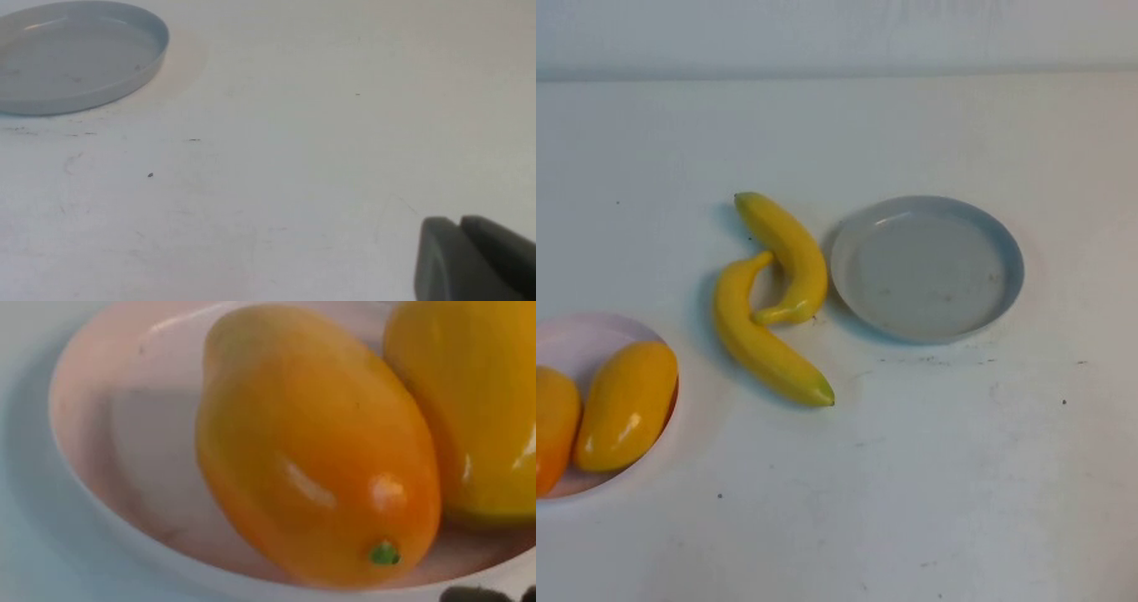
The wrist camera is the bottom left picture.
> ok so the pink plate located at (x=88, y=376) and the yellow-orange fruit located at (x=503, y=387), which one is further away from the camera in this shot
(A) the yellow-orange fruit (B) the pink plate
B
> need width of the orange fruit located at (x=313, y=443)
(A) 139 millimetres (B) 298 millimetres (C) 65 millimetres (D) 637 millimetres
C
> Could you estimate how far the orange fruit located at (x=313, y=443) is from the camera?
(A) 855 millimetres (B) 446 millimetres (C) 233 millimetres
C
